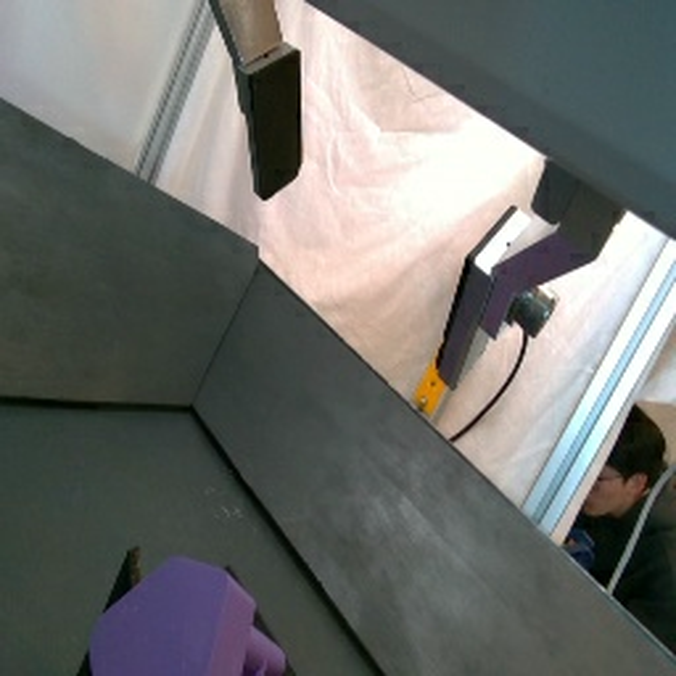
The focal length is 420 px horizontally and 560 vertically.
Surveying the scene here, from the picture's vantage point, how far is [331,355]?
56.8cm

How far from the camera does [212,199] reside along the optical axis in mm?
874

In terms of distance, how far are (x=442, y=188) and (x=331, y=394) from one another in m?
0.293

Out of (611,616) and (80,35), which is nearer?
(611,616)

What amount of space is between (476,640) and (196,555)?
10.46 inches

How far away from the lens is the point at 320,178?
743 millimetres

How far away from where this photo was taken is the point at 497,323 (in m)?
0.106

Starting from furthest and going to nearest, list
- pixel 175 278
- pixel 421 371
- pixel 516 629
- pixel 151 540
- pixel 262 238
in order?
pixel 262 238 > pixel 421 371 > pixel 175 278 > pixel 516 629 > pixel 151 540

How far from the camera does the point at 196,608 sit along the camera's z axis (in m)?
0.156

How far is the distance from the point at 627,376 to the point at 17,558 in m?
0.590

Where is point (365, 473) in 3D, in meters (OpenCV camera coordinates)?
(0.041, 0.115, 0.475)

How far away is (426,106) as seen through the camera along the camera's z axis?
2.213 ft

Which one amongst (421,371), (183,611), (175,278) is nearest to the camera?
(183,611)

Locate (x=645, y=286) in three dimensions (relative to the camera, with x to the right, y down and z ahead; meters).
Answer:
(0.378, -0.049, 0.490)

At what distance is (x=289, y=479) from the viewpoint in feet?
1.541

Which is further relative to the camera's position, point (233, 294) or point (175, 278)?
point (233, 294)

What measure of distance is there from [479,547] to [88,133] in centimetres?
92.2

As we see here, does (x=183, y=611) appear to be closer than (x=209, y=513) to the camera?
Yes

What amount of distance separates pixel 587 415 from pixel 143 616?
0.500 m

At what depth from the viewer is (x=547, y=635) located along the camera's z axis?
15.37 inches

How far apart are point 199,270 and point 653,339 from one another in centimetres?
55.9

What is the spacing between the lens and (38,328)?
37.6 cm

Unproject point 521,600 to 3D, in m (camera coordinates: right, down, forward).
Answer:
(0.190, 0.193, 0.406)
